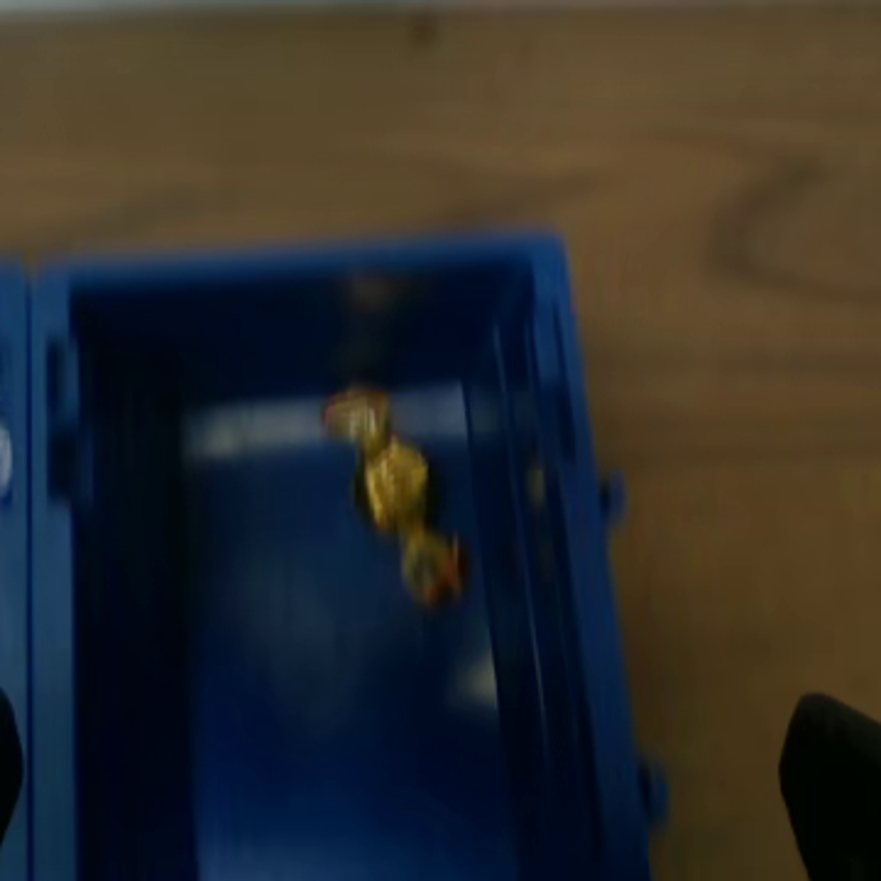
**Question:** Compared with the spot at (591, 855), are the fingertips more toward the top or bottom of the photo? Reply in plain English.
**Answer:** The fingertips are closer to the top edge than the spot at (591, 855).

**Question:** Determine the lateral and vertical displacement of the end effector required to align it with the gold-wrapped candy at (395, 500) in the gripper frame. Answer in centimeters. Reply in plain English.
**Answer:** The sideways and vertical offset from the gripper's axis to the gold-wrapped candy at (395, 500) is 0.6cm left and 3.9cm down.

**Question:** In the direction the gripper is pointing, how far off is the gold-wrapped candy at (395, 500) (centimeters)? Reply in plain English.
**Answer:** Projected onto the approach axis, the distance from the fingertips to the gold-wrapped candy at (395, 500) comes to 10.8cm.

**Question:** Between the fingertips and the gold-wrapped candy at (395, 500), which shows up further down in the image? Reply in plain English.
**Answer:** In the image, the fingertips appear further down.

